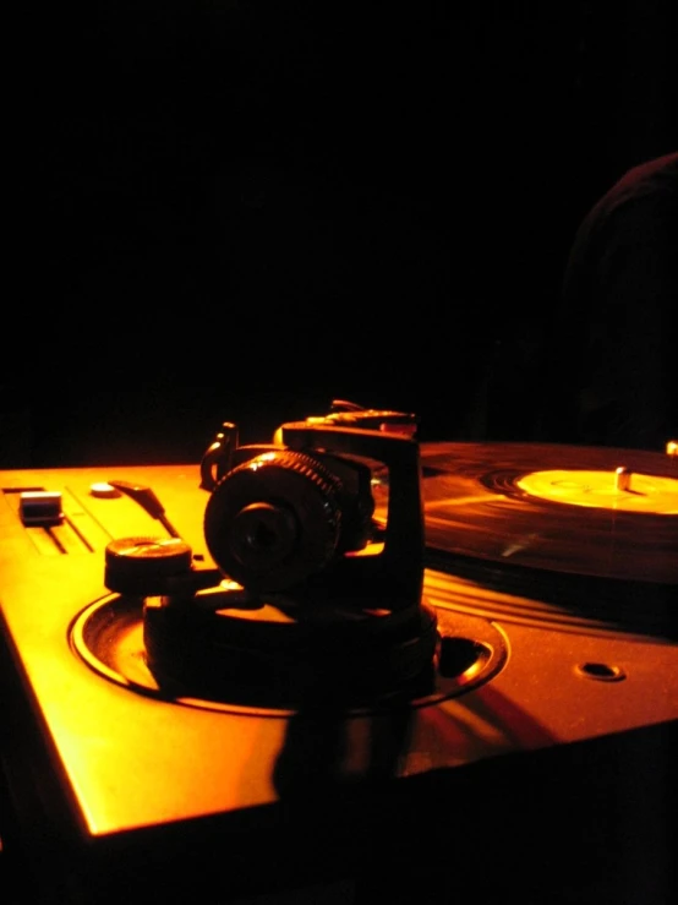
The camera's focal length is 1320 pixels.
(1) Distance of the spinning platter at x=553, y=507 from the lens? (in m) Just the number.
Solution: 0.934
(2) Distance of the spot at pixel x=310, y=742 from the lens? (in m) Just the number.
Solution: 0.553
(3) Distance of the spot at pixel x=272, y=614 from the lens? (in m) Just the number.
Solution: 0.601
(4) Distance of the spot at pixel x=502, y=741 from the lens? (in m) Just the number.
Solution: 0.560
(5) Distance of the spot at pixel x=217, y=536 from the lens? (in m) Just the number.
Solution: 0.609
